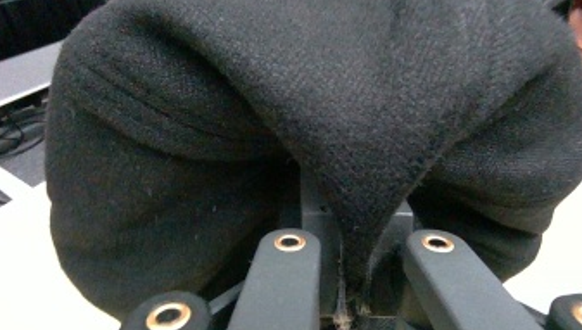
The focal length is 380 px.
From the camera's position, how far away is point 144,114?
0.252 ft

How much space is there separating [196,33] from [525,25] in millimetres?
63

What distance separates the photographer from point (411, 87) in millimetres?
66

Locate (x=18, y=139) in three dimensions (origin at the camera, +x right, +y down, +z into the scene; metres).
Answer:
(-1.259, -0.120, 1.776)

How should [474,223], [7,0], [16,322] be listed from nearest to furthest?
[474,223] < [16,322] < [7,0]

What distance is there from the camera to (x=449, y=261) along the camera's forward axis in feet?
0.23

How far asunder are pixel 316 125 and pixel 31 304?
403mm

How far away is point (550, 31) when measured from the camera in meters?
0.07

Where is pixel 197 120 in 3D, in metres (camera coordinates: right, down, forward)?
(-0.019, -0.009, 0.078)

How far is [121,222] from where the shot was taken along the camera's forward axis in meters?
0.09

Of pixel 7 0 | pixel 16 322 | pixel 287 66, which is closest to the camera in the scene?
pixel 287 66

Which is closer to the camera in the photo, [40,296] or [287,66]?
[287,66]

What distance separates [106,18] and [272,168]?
2.14 inches

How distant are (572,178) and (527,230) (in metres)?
0.03

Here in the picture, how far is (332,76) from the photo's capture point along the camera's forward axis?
0.07m

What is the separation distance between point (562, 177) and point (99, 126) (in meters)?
0.10

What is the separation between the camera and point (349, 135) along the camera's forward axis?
0.07m

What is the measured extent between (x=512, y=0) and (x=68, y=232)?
11.2 centimetres

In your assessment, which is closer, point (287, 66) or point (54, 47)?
point (287, 66)

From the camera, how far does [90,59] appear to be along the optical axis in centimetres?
7.5

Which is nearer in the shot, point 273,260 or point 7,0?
point 273,260

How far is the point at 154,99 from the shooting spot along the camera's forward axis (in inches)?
2.95

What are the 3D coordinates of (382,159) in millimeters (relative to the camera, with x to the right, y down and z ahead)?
(16, -1, 67)
